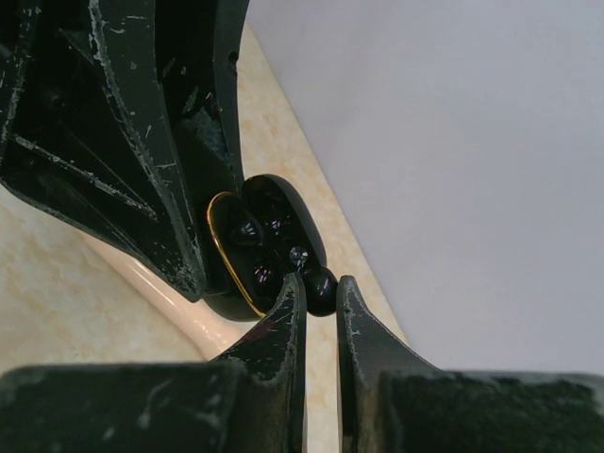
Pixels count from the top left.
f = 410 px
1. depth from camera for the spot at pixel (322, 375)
12.9 centimetres
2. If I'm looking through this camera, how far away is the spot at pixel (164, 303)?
42.8 centimetres
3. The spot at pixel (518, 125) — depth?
48.1 centimetres
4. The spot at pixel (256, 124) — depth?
64.5 centimetres
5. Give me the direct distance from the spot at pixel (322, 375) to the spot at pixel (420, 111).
50.6 centimetres
